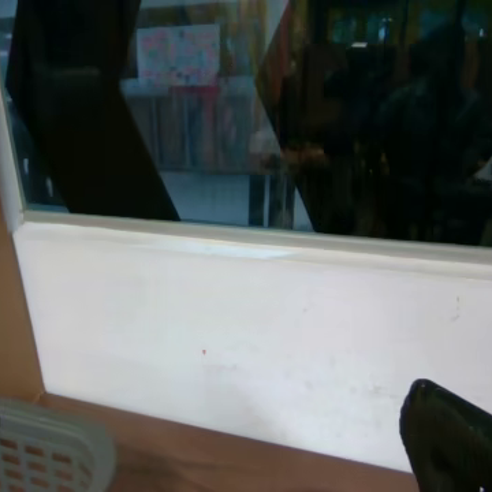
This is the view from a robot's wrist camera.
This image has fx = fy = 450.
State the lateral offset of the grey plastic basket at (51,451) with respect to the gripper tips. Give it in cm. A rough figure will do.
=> 15 centimeters left
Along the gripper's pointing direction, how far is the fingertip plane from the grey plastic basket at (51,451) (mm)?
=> about 255 millimeters
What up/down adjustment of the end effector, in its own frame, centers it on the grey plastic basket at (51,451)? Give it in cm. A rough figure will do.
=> 33 centimeters down
